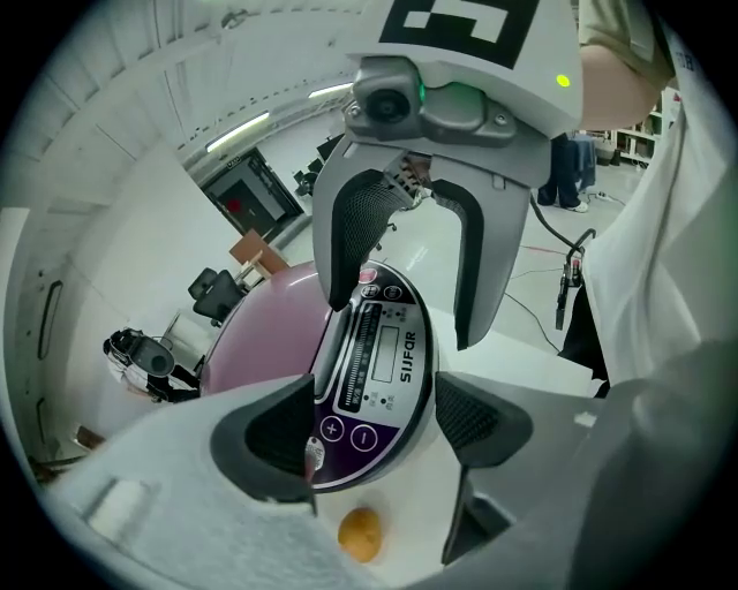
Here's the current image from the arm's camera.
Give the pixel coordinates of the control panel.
<375, 369>

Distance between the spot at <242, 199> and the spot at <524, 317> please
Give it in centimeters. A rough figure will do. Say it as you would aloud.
five hundred ninety centimetres

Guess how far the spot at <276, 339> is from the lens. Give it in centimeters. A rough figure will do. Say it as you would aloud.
eleven centimetres

